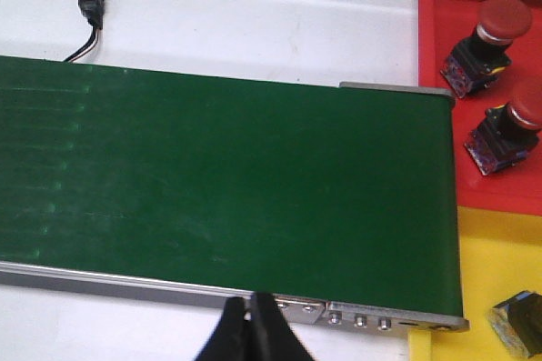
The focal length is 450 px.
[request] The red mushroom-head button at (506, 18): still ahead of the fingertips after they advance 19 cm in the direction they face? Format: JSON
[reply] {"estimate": true}
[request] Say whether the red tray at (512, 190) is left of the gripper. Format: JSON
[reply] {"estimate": false}
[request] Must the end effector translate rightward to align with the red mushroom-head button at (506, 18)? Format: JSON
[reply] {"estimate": true}
